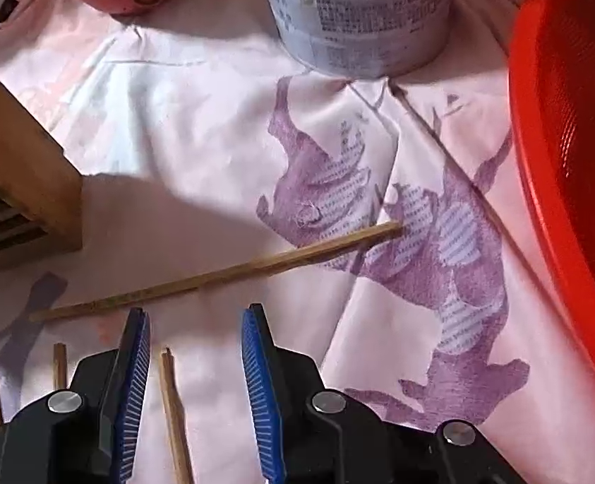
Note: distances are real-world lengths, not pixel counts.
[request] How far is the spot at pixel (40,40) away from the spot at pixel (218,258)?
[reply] approximately 32cm
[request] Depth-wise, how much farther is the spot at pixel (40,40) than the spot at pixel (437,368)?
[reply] approximately 16cm
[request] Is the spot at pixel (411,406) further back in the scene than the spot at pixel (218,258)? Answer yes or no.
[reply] no
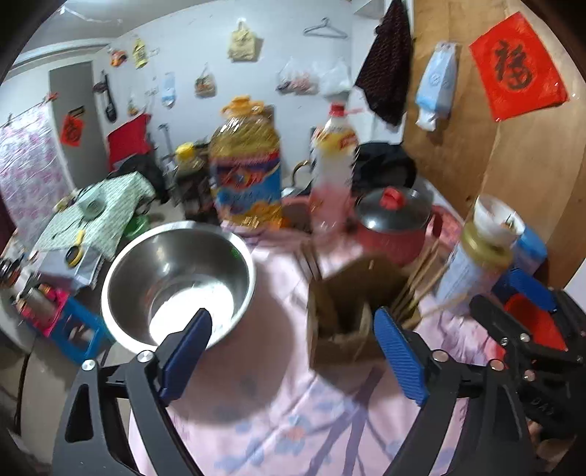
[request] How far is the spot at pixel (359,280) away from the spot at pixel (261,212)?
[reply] approximately 33cm
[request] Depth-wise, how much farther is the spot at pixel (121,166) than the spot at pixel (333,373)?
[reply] approximately 143cm
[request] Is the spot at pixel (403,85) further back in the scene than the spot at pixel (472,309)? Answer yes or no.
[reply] yes
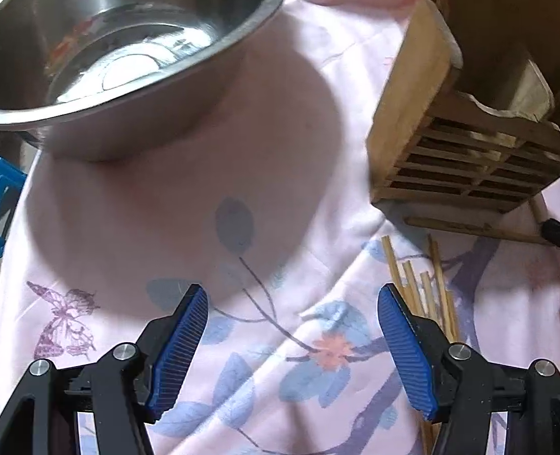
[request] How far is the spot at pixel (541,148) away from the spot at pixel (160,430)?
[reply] approximately 31cm
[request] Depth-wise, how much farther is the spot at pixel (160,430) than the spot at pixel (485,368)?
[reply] approximately 10cm
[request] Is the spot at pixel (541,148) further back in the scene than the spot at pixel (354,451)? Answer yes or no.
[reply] no
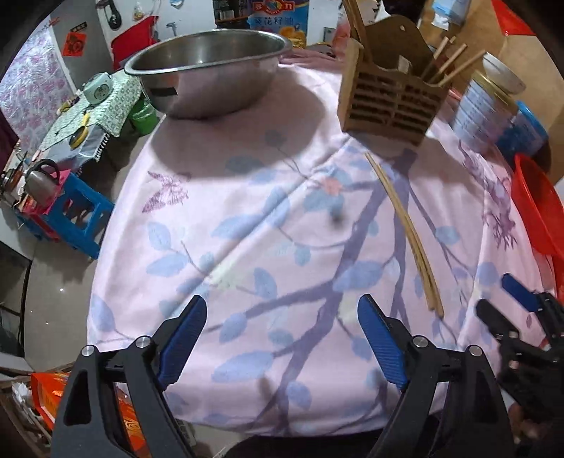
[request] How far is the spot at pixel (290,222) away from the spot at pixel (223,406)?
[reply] approximately 19cm
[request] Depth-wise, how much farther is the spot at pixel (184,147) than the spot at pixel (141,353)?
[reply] approximately 20cm
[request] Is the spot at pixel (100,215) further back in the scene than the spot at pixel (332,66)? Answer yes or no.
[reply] yes
